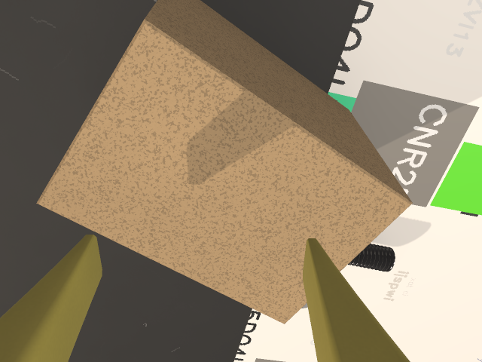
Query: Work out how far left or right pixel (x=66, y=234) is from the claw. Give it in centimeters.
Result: left 10
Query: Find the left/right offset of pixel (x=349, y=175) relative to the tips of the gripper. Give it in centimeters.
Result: right 5
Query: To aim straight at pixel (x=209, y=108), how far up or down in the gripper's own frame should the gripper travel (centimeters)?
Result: up 4
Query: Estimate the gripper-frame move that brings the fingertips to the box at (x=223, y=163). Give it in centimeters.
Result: right 1, up 2, forward 2
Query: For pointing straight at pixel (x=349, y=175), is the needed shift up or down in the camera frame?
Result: up
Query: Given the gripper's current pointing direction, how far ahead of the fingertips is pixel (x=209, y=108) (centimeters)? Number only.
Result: 2
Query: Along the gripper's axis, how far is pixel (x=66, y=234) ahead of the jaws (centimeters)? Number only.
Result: 11
